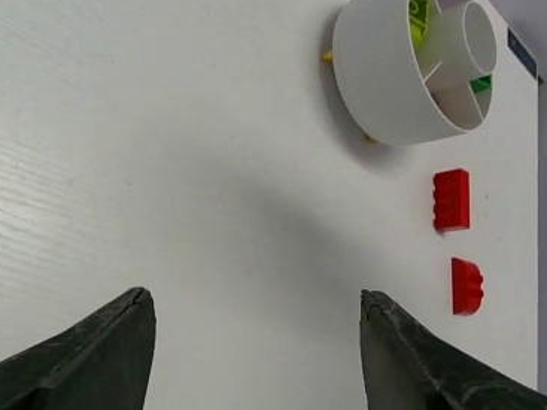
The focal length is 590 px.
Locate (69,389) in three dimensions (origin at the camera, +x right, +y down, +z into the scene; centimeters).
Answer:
(-3.1, 2.8, 8.8)

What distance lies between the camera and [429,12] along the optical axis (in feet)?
1.63

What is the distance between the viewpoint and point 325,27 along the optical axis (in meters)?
0.54

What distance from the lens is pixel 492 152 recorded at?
0.77m

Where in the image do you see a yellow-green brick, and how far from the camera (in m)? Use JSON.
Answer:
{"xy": [421, 11], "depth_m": 0.495}

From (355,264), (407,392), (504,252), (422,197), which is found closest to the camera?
(407,392)

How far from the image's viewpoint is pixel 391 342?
0.10 metres

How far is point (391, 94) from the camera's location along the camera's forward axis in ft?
1.59

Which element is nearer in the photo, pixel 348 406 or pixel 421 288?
pixel 348 406

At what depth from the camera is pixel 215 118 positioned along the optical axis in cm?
43.1

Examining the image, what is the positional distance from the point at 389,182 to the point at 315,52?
0.15 meters

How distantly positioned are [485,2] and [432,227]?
1.245ft

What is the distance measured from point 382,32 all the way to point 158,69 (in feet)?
0.61

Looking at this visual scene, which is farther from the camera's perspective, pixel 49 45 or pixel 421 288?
pixel 421 288

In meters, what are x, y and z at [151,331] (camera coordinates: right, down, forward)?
(-0.030, 0.031, 0.142)

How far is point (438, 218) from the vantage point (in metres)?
0.63

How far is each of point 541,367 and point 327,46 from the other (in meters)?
0.58

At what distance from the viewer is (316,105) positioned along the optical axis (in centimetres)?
51.5

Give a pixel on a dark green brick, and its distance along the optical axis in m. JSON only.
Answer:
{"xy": [482, 87], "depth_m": 0.535}
